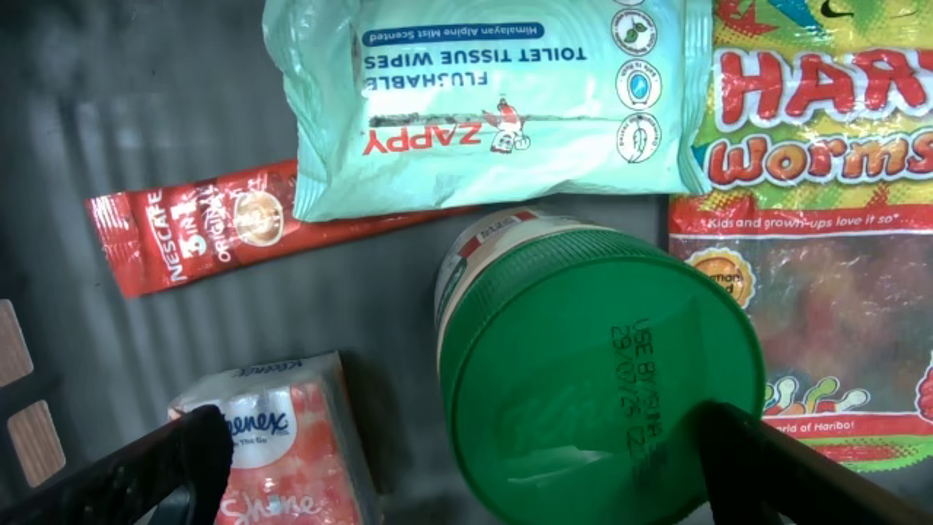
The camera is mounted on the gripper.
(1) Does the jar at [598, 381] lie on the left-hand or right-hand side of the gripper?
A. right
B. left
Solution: A
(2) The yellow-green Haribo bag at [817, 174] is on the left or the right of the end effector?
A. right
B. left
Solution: A
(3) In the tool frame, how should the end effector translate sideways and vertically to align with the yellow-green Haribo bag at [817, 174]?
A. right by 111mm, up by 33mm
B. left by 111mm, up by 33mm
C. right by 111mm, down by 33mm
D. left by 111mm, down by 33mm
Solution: A
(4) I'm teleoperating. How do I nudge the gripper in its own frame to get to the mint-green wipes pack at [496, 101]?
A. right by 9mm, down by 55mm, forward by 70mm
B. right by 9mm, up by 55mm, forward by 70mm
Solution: B
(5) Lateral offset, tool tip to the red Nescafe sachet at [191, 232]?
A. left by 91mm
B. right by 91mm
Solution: A
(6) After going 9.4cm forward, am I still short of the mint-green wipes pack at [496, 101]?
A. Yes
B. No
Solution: B
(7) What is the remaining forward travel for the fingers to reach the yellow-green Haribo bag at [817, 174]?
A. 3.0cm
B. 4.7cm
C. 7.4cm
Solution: C
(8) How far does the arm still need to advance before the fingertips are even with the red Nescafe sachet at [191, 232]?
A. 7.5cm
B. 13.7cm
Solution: A
